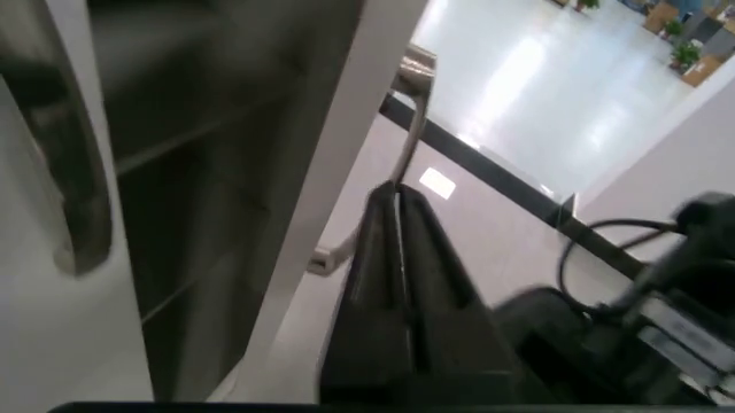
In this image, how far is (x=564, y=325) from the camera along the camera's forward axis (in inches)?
11.19

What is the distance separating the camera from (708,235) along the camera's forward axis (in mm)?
236
